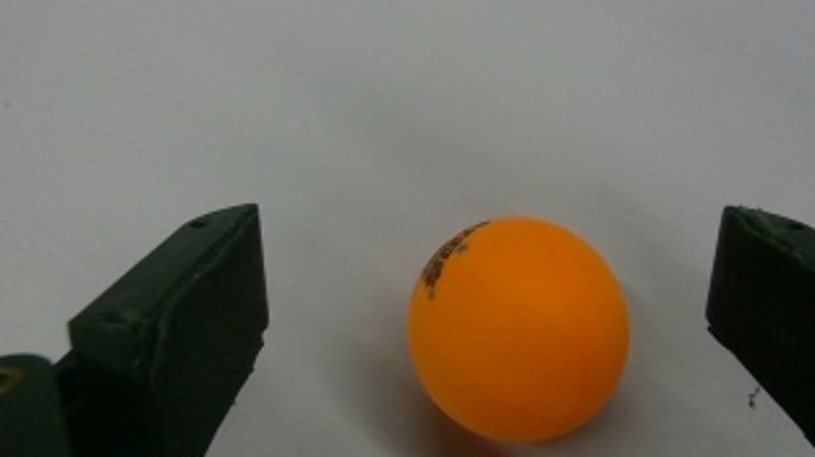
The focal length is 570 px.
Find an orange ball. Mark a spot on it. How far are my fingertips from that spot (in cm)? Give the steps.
Where the fingertips would meet: pixel (485, 233), depth ≈ 11.2 cm
Orange ball: pixel (515, 327), depth ≈ 8.9 cm
Forward = object depth - fingertip depth = 8.9 - 11.2 = -2.3 cm
Right of the fingertips ≈ 0.3 cm
Down from the fingertips ≈ 1.3 cm
Distance = sqrt(forward^2 + right^2 + down^2) = sqrt((-2.3)^2 + 0.3^2 + 1.3^2) = 2.7 cm
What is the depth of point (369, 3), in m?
0.16
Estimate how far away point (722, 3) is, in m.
0.17
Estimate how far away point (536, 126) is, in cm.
14.8
